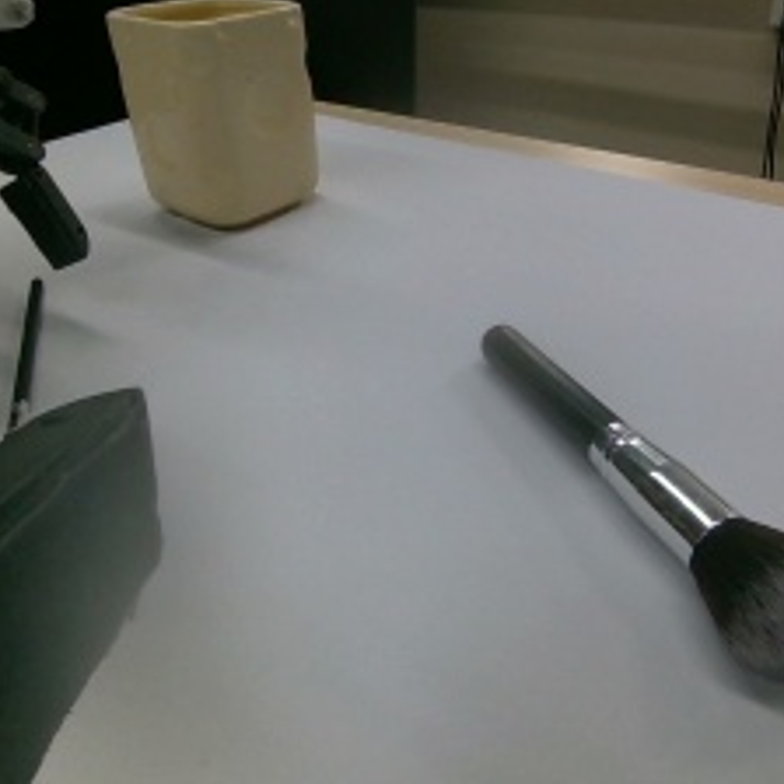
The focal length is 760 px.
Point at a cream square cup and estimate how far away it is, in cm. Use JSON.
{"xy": [211, 50], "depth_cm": 36.6}
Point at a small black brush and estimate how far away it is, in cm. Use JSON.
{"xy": [782, 593], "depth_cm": 16.9}
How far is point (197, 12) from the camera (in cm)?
42.9
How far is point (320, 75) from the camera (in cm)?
118.1
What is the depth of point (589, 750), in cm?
16.4
